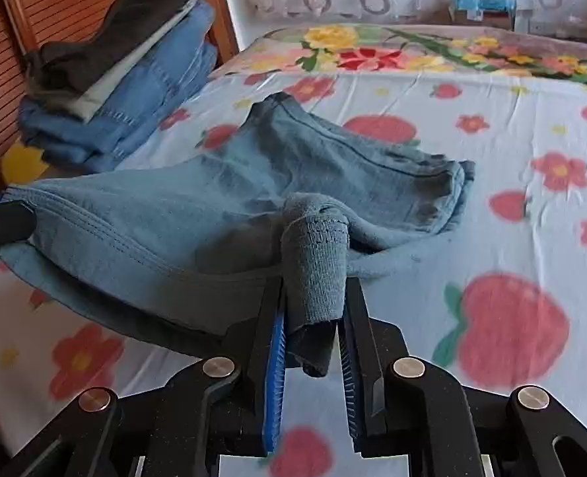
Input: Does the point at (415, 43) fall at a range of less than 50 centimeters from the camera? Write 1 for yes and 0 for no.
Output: 0
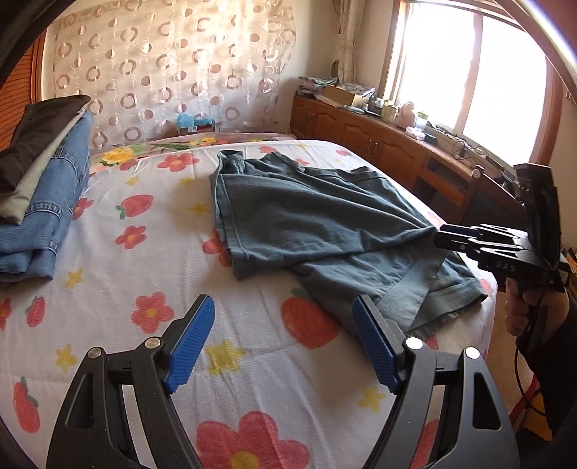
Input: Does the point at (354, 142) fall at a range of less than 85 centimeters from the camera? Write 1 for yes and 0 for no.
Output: 0
